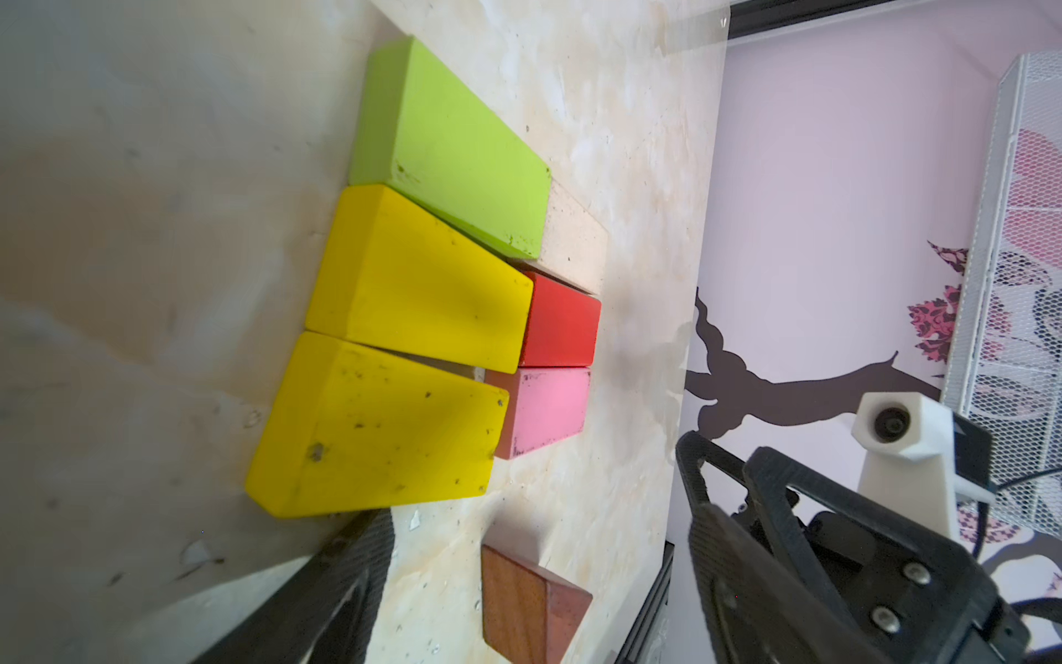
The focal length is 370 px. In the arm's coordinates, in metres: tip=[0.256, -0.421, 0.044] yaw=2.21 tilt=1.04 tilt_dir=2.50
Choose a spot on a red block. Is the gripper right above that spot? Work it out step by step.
Red block: pixel (566, 312)
Spot straight below the gripper: (474, 499)
Error right in the picture ≈ 0.055 m
Error up in the picture ≈ 0.042 m
Picture right, in the arm's axes = (cos(yaw), sin(yaw)) = (cos(2.21), sin(2.21)) = (-0.597, 0.803)
Picture up, in the arm's axes = (-sin(yaw), cos(yaw)) = (-0.803, -0.597)
Move = error right · picture right + error up · picture up = 0.055 · (-0.597, 0.803) + 0.042 · (-0.803, -0.597) = (-0.067, 0.019) m
New position = tip + move = (0.256, -0.421) + (-0.067, 0.019) = (0.189, -0.402) m
Length of the move = √((-0.067)² + 0.019²) = 0.070 m
Lined up (within 0.02 m)? 0.070 ≥ 0.02, so no
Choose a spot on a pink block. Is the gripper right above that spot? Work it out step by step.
Pink block: pixel (547, 393)
Spot straight below the gripper: (474, 499)
Error right in the picture ≈ 0.042 m
Error up in the picture ≈ 0.015 m
Picture right, in the arm's axes = (cos(yaw), sin(yaw)) = (cos(2.21), sin(2.21)) = (-0.597, 0.803)
Picture up, in the arm's axes = (-sin(yaw), cos(yaw)) = (-0.803, -0.597)
Move = error right · picture right + error up · picture up = 0.042 · (-0.597, 0.803) + 0.015 · (-0.803, -0.597) = (-0.037, 0.025) m
New position = tip + move = (0.256, -0.421) + (-0.037, 0.025) = (0.219, -0.396) m
Length of the move = √((-0.037)² + 0.025²) = 0.045 m
Lined up (within 0.02 m)? 0.045 ≥ 0.02, so no
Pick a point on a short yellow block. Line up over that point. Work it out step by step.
Short yellow block: pixel (381, 430)
Spot straight below the gripper: (474, 499)
Error right in the picture ≈ -0.027 m
Error up in the picture ≈ 0.032 m
Picture right, in the arm's axes = (cos(yaw), sin(yaw)) = (cos(2.21), sin(2.21)) = (-0.597, 0.803)
Picture up, in the arm's axes = (-sin(yaw), cos(yaw)) = (-0.803, -0.597)
Move = error right · picture right + error up · picture up = -0.027 · (-0.597, 0.803) + 0.032 · (-0.803, -0.597) = (-0.010, -0.041) m
New position = tip + move = (0.256, -0.421) + (-0.010, -0.041) = (0.246, -0.462) m
Length of the move = √((-0.010)² + (-0.041)²) = 0.042 m
Lined up already (within 0.02 m)? 0.042 ≥ 0.02, so no
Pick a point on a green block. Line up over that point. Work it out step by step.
Green block: pixel (437, 148)
Spot straight below the gripper: (474, 499)
Error right in the picture ≈ -0.008 m
Error up in the picture ≈ 0.086 m
Picture right, in the arm's axes = (cos(yaw), sin(yaw)) = (cos(2.21), sin(2.21)) = (-0.597, 0.803)
Picture up, in the arm's axes = (-sin(yaw), cos(yaw)) = (-0.803, -0.597)
Move = error right · picture right + error up · picture up = -0.008 · (-0.597, 0.803) + 0.086 · (-0.803, -0.597) = (-0.064, -0.058) m
New position = tip + move = (0.256, -0.421) + (-0.064, -0.058) = (0.192, -0.479) m
Length of the move = √((-0.064)² + (-0.058)²) = 0.086 m
Lined up already (within 0.02 m)? 0.086 ≥ 0.02, so no
